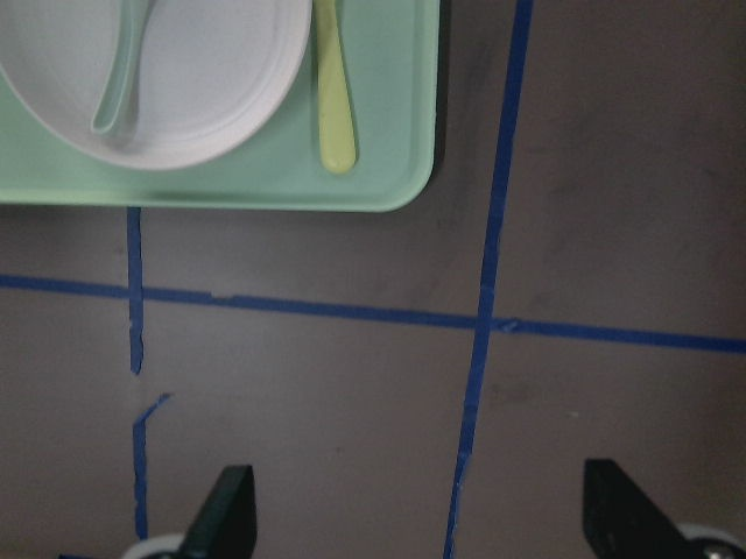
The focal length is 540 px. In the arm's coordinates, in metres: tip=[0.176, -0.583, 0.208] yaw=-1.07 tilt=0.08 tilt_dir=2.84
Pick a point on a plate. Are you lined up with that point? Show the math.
Plate: pixel (222, 58)
Going straight down, the gripper lands at: (413, 314)
Gap right in the picture ≈ -0.116 m
Gap up in the picture ≈ 0.167 m
Picture right, in the arm's axes = (cos(yaw), sin(yaw)) = (cos(-1.07), sin(-1.07)) = (0.480, -0.877)
Picture up, in the arm's axes = (-sin(yaw), cos(yaw)) = (0.877, 0.480)
Move = gap right × picture right + gap up × picture up = -0.116 × (0.480, -0.877) + 0.167 × (0.877, 0.480) = (0.091, 0.182) m
New position = tip + move = (0.176, -0.583) + (0.091, 0.182) = (0.267, -0.401) m
Distance to move = √(0.091² + 0.182²) = 0.203 m
Lined up (within 0.02 m)? 0.203 ≥ 0.02, so no
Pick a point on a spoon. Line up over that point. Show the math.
Spoon: pixel (110, 111)
Going straight down, the gripper lands at: (413, 314)
Gap right in the picture ≈ -0.193 m
Gap up in the picture ≈ 0.140 m
Picture right, in the arm's axes = (cos(yaw), sin(yaw)) = (cos(-1.07), sin(-1.07)) = (0.480, -0.877)
Picture up, in the arm's axes = (-sin(yaw), cos(yaw)) = (0.877, 0.480)
Move = gap right × picture right + gap up × picture up = -0.193 × (0.480, -0.877) + 0.140 × (0.877, 0.480) = (0.030, 0.236) m
New position = tip + move = (0.176, -0.583) + (0.030, 0.236) = (0.206, -0.347) m
Distance to move = √(0.030² + 0.236²) = 0.238 m
Lined up before the move (within 0.02 m)? 0.238 ≥ 0.02, so no
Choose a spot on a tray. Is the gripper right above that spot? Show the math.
Tray: pixel (275, 171)
Going straight down, the gripper lands at: (413, 314)
Gap right in the picture ≈ -0.088 m
Gap up in the picture ≈ 0.098 m
Picture right, in the arm's axes = (cos(yaw), sin(yaw)) = (cos(-1.07), sin(-1.07)) = (0.480, -0.877)
Picture up, in the arm's axes = (-sin(yaw), cos(yaw)) = (0.877, 0.480)
Move = gap right × picture right + gap up × picture up = -0.088 × (0.480, -0.877) + 0.098 × (0.877, 0.480) = (0.044, 0.124) m
New position = tip + move = (0.176, -0.583) + (0.044, 0.124) = (0.220, -0.459) m
Distance to move = √(0.044² + 0.124²) = 0.132 m
Lined up (within 0.02 m)? 0.132 ≥ 0.02, so no
